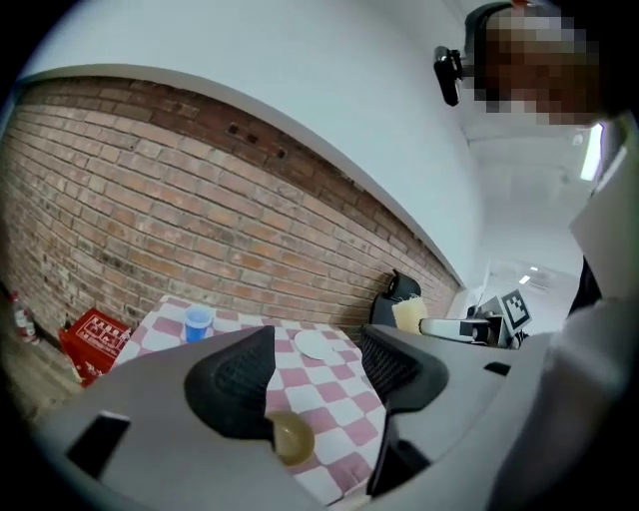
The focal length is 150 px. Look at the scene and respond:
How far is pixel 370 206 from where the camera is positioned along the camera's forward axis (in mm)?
756

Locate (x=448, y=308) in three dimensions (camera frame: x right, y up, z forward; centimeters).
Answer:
(218.4, -91.7, 203.7)

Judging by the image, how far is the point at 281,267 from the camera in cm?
60.9

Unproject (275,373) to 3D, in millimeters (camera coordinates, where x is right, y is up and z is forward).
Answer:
(-126, -337, 356)

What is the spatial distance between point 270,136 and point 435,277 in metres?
1.836

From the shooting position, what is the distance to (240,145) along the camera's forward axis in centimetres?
44.0

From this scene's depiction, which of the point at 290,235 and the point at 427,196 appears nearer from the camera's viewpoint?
the point at 290,235

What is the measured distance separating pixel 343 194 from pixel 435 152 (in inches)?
30.53

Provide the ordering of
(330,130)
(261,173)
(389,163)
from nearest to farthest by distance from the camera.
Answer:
(330,130) < (261,173) < (389,163)

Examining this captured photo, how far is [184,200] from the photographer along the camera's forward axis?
402 millimetres

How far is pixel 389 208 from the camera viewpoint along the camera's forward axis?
730mm

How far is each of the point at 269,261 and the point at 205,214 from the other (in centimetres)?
29.4

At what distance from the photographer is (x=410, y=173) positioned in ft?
2.147

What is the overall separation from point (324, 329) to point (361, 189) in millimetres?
734

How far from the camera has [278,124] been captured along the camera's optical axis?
413 millimetres

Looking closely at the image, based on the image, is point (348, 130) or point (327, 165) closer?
point (348, 130)

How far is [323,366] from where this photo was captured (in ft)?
1.510

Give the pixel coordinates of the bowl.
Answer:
(292, 438)
